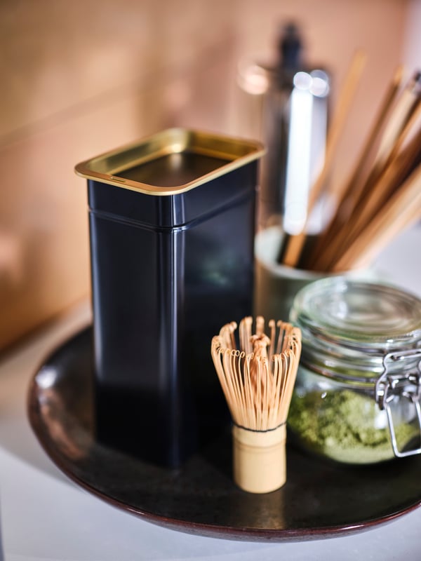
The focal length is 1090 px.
<question>the glossy black metal canister how wide</question>
<answer>About 9.3 cm</answer>
<question>I'd like the real length of the bamboo matcha whisk, please.</question>
<answer>About 9.7 cm</answer>
<question>I'd like the real length of the glossy black metal canister, please.</question>
<answer>About 19.5 cm</answer>
<question>distance from camera to the glossy black metal canister?</question>
<answer>About 61.1 cm</answer>
<question>Quick one: depth of the gold tin lid at pixel (170, 162)?</question>
<answer>About 65.8 cm</answer>
<question>Tell me which of the tin lid rim at pixel (170, 147) and the blurred glass bottle sits nearer to the lens.</question>
<answer>The tin lid rim</answer>
